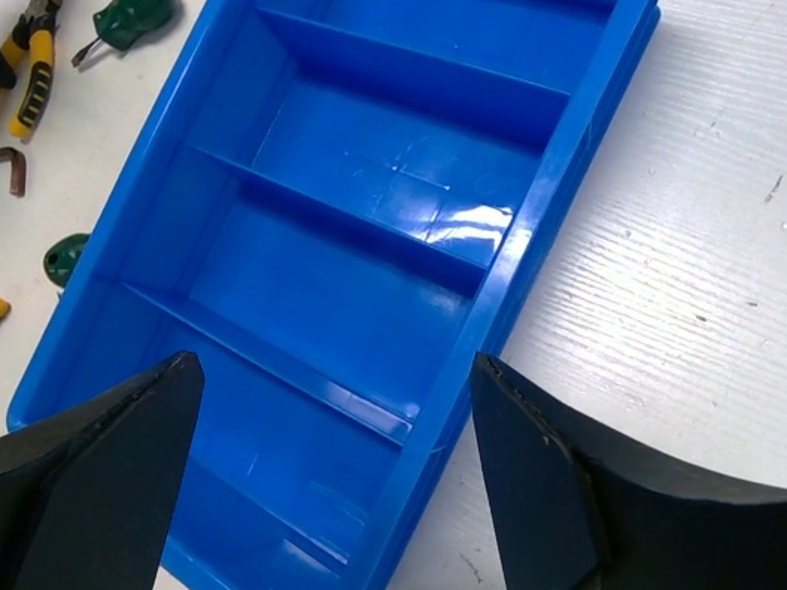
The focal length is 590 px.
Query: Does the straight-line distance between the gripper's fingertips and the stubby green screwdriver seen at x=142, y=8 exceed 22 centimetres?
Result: yes
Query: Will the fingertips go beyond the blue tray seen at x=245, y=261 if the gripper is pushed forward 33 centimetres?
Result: yes
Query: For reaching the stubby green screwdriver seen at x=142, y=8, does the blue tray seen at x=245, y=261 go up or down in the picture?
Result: up
